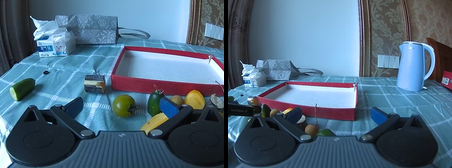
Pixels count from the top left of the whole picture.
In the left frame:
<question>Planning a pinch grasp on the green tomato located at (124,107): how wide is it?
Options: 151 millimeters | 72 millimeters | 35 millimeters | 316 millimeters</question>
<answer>35 millimeters</answer>
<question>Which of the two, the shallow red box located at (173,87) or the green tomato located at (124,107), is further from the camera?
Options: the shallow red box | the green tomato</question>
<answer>the shallow red box</answer>
